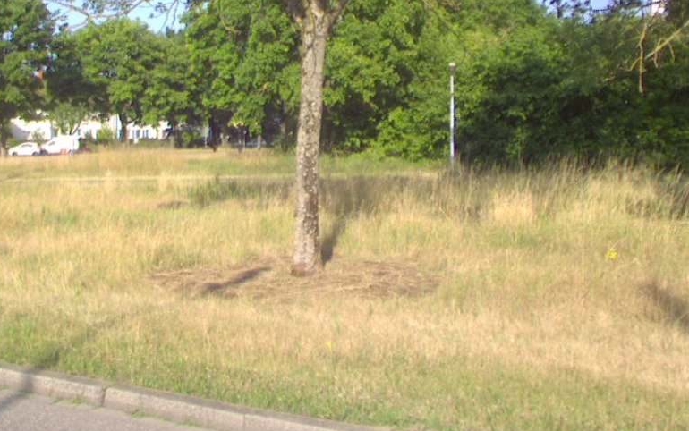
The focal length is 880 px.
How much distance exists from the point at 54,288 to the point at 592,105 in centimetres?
2172

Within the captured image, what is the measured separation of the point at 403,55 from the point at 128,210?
55.2 ft

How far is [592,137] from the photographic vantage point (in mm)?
29092

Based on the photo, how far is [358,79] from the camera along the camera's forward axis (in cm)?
3152

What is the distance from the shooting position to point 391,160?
32.0 metres

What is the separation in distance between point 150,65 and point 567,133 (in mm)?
33391

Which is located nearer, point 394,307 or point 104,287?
point 394,307

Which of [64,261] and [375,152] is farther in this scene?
[375,152]

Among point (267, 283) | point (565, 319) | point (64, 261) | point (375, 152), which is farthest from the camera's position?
point (375, 152)

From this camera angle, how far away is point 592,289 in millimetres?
8707

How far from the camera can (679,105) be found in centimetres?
2816

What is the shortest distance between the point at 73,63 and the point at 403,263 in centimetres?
4726

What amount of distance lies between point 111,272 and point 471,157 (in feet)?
68.4

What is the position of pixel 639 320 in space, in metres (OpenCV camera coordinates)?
(2.62, 0.89, 8.51)

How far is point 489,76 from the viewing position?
29.1m

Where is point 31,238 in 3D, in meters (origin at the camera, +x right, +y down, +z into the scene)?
(-5.27, 0.38, 14.29)

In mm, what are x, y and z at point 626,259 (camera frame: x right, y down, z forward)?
(3229, 473, 10880)

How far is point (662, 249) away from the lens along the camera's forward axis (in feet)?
37.7

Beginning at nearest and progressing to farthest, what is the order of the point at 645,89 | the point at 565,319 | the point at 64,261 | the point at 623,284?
the point at 565,319
the point at 623,284
the point at 64,261
the point at 645,89

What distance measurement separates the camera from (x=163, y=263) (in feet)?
39.2

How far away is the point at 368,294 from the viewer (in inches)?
372

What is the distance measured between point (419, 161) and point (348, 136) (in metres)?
4.91
